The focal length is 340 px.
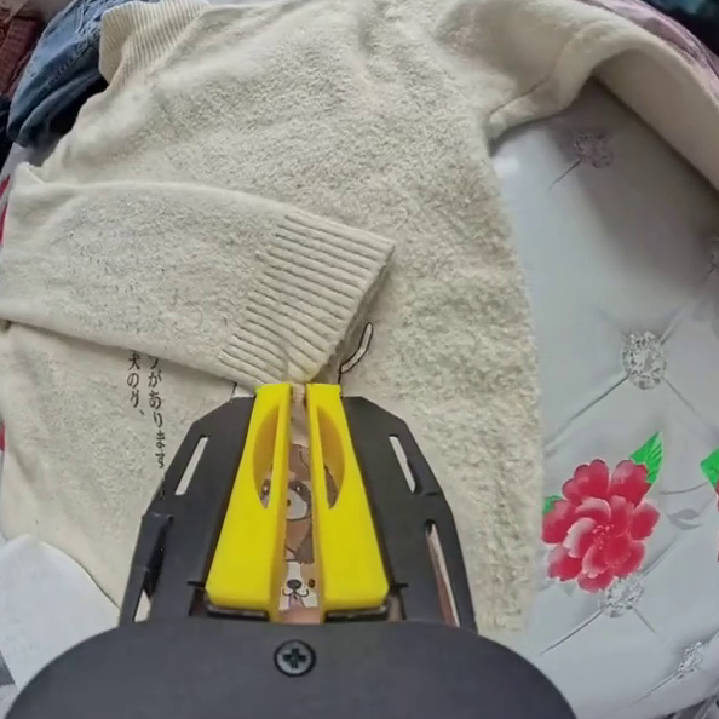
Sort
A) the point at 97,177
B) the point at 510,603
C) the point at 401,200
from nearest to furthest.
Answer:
1. the point at 510,603
2. the point at 401,200
3. the point at 97,177

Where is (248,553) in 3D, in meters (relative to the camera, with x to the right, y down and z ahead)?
(-0.021, 0.040, 0.059)

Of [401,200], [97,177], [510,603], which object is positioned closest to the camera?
[510,603]

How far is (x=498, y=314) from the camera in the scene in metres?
0.189

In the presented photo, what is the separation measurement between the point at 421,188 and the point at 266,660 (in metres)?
0.235

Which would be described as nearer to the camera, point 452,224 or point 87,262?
point 452,224

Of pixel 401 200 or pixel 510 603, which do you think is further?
pixel 401 200

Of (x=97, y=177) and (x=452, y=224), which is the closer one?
(x=452, y=224)

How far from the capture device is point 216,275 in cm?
22.0

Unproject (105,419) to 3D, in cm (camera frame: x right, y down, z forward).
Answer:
(-22.4, 5.0, 24.2)

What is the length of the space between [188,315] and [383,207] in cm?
15.4

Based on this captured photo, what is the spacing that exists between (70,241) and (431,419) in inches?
15.44

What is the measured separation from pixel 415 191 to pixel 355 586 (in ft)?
0.707

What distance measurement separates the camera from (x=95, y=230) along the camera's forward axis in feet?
0.854

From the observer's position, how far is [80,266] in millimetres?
259

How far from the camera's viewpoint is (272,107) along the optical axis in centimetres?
24.4

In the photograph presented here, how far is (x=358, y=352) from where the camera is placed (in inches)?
8.06

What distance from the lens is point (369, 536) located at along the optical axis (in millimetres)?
68

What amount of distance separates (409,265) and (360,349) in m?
0.059

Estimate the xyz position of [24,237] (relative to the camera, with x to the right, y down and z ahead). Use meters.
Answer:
(-0.427, -0.182, 0.290)

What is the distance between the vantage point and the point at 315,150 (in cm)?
23.0

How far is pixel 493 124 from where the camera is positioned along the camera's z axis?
207mm
